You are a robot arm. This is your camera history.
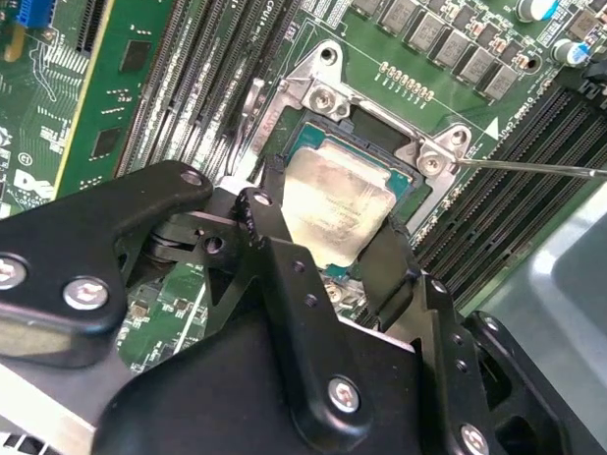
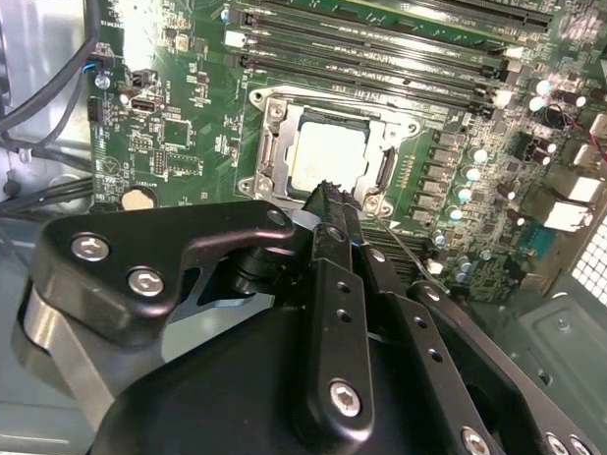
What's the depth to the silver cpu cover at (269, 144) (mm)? Somewhere near 233mm.
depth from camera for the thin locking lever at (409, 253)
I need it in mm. 270mm or so.
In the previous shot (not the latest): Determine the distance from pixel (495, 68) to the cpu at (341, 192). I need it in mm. Just about 65mm.
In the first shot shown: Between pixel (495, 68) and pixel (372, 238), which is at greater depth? Pixel (372, 238) lies farther out.
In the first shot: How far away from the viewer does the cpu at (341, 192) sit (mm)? Roughly 140mm from the viewpoint.
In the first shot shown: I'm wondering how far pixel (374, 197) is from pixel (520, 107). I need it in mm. It's about 61mm.
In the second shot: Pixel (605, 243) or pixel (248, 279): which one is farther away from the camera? That would be pixel (605, 243).
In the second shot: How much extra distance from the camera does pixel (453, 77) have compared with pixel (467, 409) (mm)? The gap is 149mm.
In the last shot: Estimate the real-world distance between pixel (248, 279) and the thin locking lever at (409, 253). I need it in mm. roughly 185mm
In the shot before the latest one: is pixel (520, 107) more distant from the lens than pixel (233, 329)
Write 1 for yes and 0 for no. 1
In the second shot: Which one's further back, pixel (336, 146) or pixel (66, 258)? Looks like pixel (336, 146).
